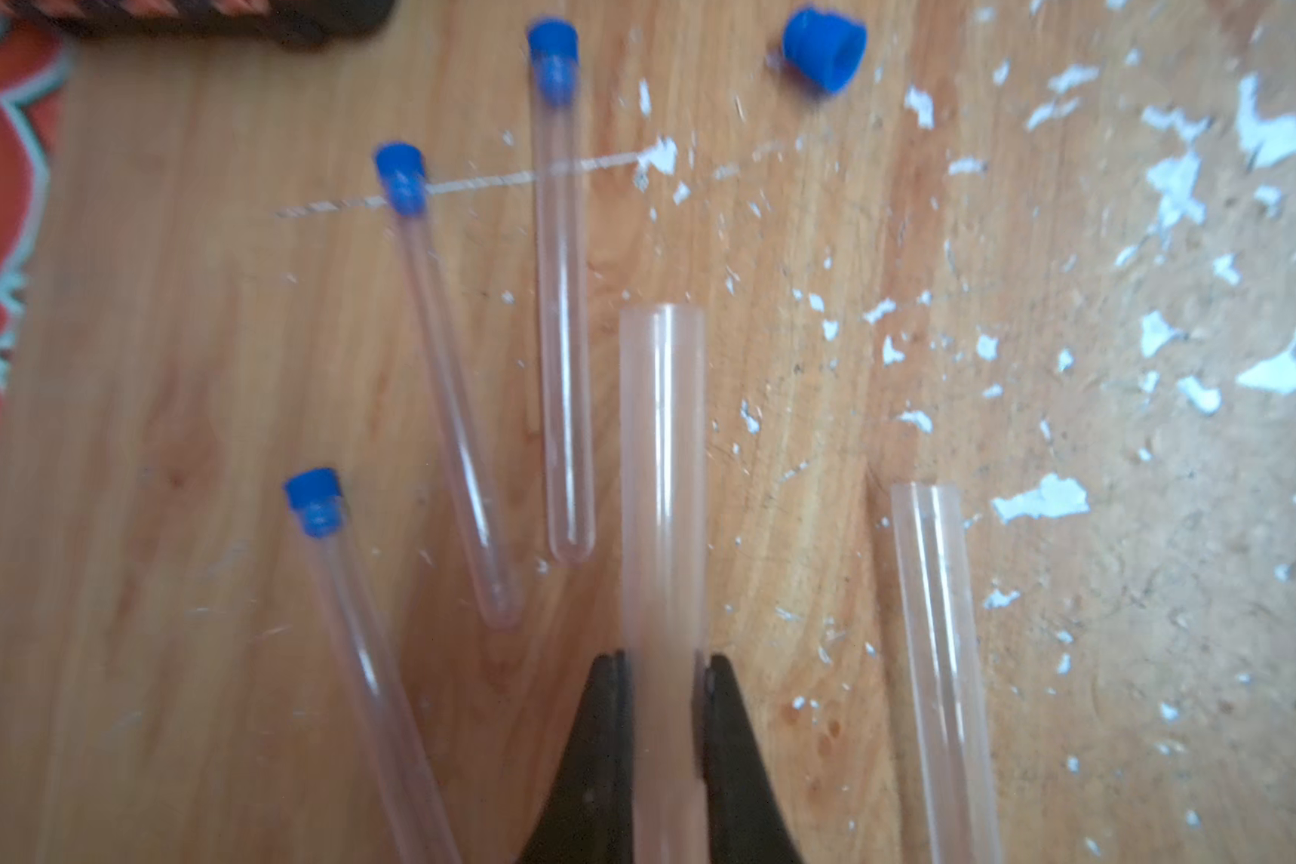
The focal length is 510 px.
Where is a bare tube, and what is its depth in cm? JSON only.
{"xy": [935, 591], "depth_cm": 12.6}
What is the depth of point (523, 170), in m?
0.178
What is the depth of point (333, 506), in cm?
18.5
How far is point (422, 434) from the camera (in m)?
0.183
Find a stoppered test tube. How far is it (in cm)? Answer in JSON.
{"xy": [554, 35], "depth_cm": 16.8}
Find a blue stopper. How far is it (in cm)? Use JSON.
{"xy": [825, 41], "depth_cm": 13.6}
